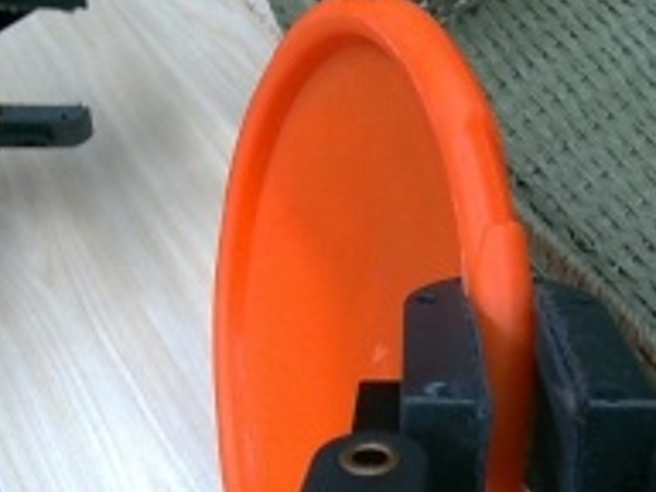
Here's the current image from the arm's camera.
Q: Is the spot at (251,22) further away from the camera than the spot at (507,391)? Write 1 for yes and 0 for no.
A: 1
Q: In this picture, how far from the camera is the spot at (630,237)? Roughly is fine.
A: The range from the camera to the spot at (630,237) is 0.35 m.
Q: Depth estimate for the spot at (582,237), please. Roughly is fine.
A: The scene depth at the spot at (582,237) is 0.36 m.
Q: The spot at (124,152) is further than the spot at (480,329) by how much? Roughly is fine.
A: The camera's distance to the spot at (124,152) is greater than its distance to the spot at (480,329) by 0.40 m.
